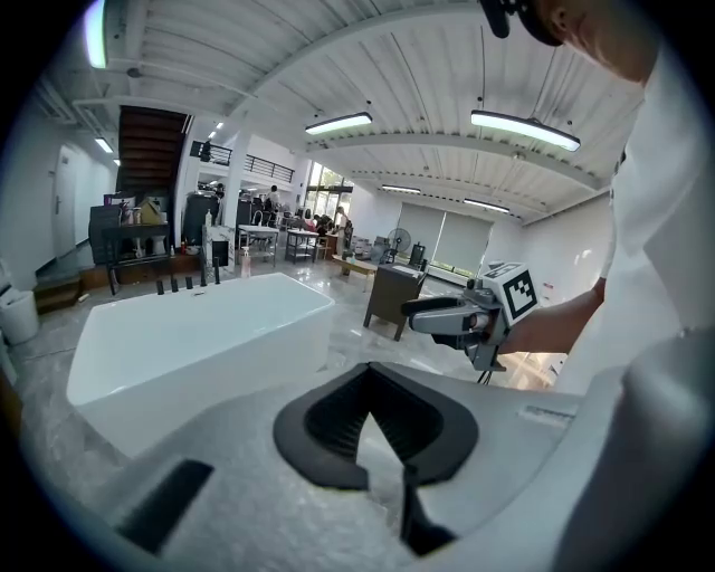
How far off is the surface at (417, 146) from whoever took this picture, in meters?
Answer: Approximately 2.57 meters
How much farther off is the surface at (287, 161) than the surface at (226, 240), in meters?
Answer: Approximately 3.58 meters
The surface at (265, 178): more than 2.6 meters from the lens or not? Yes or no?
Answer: Yes
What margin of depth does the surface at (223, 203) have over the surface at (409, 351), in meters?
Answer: Approximately 0.63 meters
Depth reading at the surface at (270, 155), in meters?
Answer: Approximately 5.93 meters
